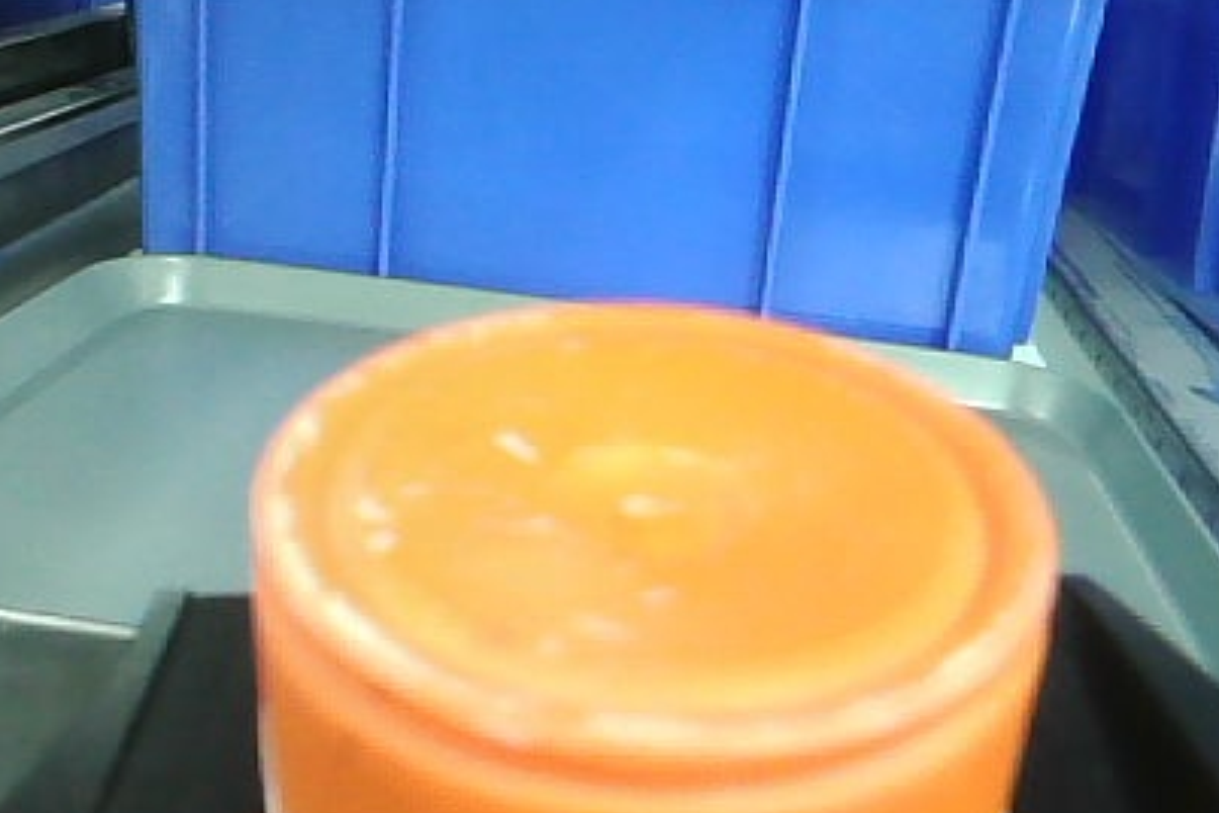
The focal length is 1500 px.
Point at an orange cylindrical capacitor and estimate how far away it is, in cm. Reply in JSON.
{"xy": [659, 568], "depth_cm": 8.1}
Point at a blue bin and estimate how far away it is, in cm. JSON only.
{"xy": [604, 83], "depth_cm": 51.4}
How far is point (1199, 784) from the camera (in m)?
0.099
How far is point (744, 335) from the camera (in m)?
0.102
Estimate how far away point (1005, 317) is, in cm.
53.4
